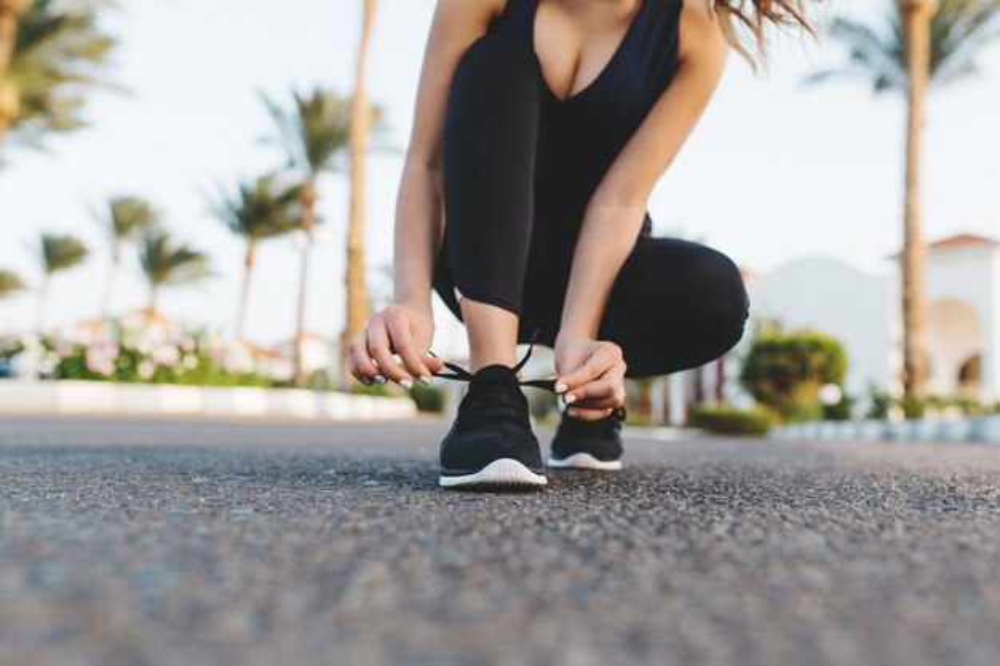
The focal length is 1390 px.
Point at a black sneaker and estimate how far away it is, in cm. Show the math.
Position in the image: (492, 433)
Endpoints: (489, 487), (496, 364)
Span in pixels = √((496 − 489)² + (487 − 364)²) = 123 px
True span ≈ 11.4 cm
Distance = focal length × true span / span in pixels = 1390 × 11.4 / 123 = 128.8 cm
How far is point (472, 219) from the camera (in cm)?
138.2
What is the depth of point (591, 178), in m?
1.567
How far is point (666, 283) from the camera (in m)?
1.517
